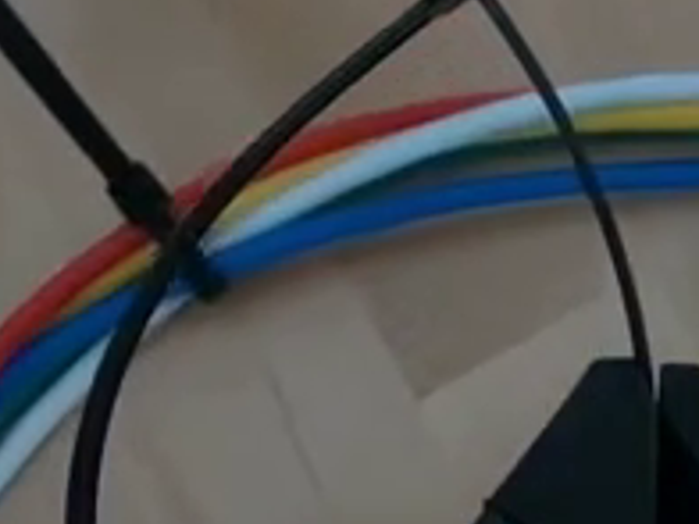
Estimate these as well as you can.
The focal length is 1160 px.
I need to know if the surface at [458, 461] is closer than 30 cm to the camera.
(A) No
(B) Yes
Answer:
(B)
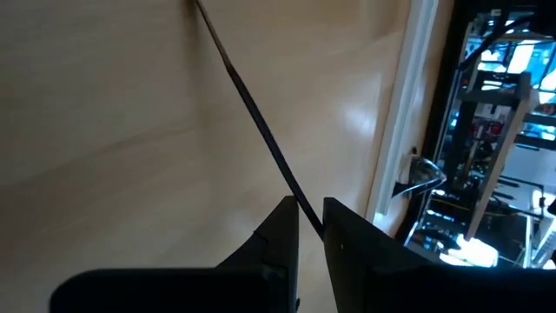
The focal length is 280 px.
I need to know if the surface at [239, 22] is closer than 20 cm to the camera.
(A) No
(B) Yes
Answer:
(B)
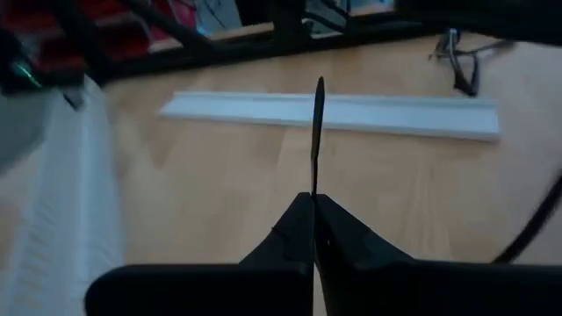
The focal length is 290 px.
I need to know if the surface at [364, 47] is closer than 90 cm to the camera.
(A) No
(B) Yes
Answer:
(B)
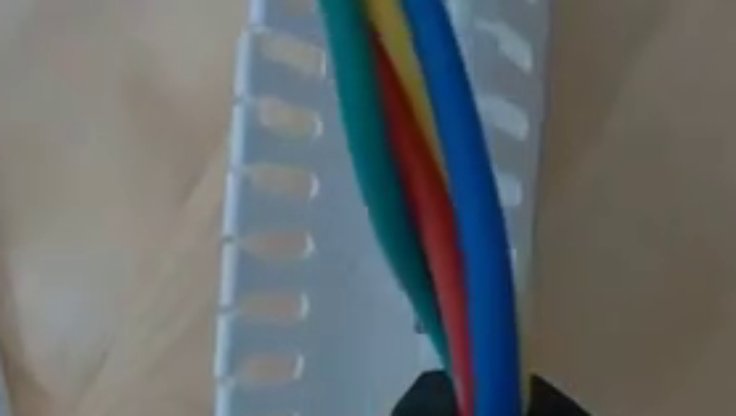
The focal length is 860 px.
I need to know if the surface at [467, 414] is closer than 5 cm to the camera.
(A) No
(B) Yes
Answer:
(A)
